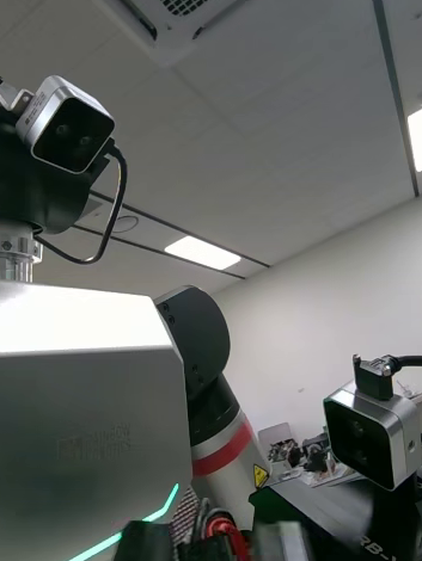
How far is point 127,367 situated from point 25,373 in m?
0.073

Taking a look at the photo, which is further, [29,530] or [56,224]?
[56,224]

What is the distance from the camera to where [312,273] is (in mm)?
5584

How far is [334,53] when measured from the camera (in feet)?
8.824

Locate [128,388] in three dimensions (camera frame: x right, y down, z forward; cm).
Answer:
(-4.9, 6.4, 27.5)

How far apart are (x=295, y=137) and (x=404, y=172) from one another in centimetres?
153.4

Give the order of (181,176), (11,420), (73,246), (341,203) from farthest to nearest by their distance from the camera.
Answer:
(341,203)
(73,246)
(181,176)
(11,420)

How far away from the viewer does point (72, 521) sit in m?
0.229

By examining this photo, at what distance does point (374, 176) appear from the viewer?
4293mm

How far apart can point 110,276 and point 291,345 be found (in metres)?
2.239

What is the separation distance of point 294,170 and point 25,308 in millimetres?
3776

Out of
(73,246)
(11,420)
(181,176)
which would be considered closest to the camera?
(11,420)

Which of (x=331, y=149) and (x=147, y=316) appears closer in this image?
(x=147, y=316)

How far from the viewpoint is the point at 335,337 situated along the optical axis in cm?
524.5

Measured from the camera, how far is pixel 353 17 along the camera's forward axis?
8.114 feet

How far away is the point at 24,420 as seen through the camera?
8.21 inches

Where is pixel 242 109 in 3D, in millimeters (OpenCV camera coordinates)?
(193, -1055, 2957)

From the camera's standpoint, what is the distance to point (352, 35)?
2.587 meters

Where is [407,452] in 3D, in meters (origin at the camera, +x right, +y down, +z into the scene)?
(0.093, 0.082, 0.217)

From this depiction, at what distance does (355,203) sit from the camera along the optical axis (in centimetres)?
476.2

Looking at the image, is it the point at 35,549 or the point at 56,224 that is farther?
the point at 56,224

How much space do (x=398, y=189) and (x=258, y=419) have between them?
3022 millimetres

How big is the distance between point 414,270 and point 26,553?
204.95 inches
